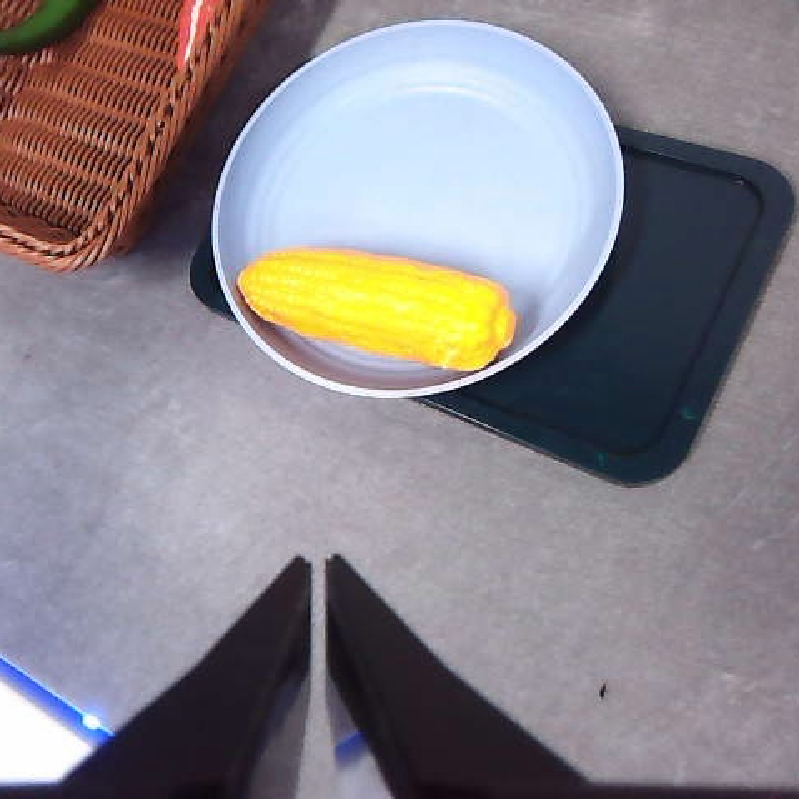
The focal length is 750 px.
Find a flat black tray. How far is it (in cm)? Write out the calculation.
Position in the image: (666, 317)
Endpoints: (543, 452), (682, 142)
Span in pixels = √((682 - 543)² + (452 - 142)²) = 340 px
Real span ≈ 16.4 cm
Distance from the camera = focal length · real span / span in pixels = 750 · 16.4 / 340 = 36.2 cm
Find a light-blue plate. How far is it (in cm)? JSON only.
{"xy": [436, 133], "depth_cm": 39.7}
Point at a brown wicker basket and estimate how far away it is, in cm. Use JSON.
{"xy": [20, 150], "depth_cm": 47.0}
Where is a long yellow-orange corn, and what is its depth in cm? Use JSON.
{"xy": [375, 307], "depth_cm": 33.2}
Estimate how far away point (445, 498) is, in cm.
35.2
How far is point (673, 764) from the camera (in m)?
0.301
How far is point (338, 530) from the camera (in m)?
0.362
